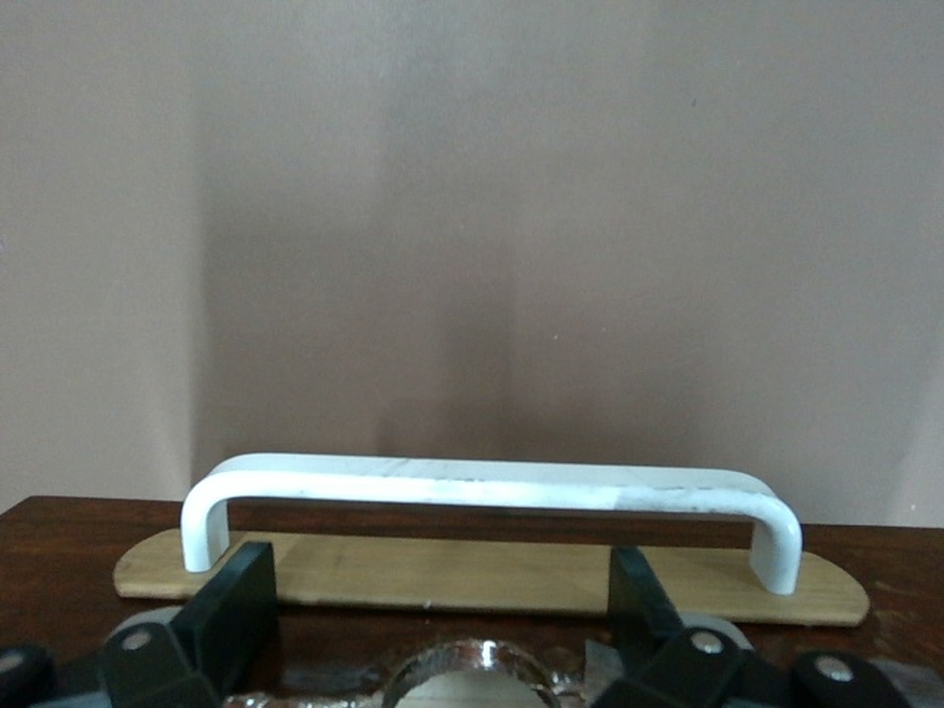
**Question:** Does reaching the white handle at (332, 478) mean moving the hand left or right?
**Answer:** That's left.

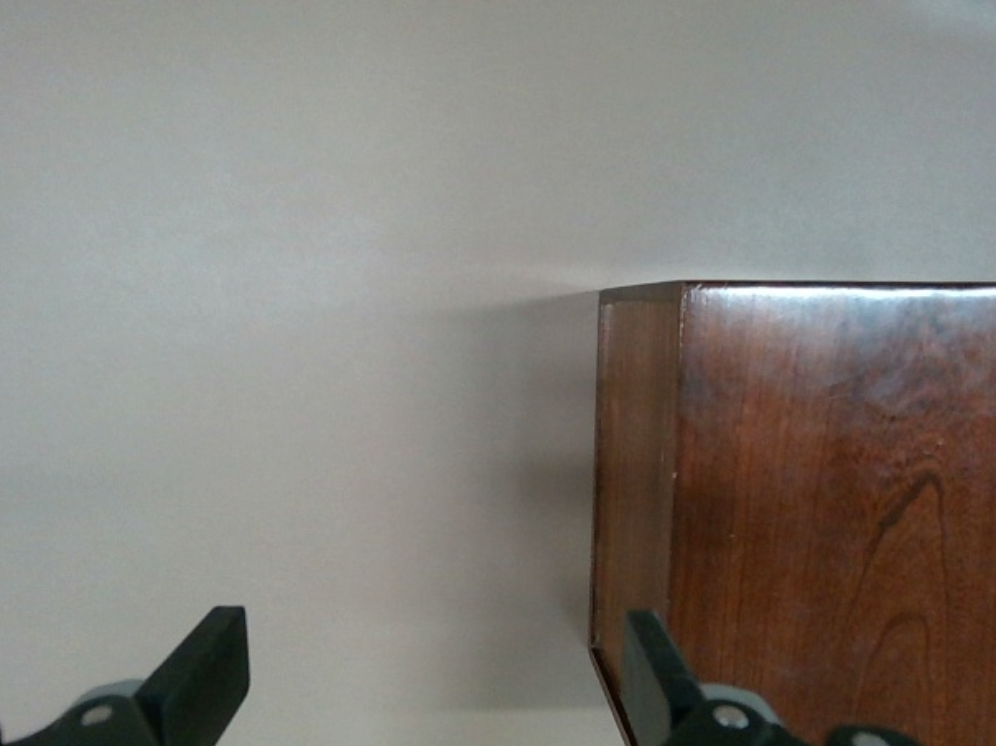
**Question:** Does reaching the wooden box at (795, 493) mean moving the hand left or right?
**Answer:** That's right.

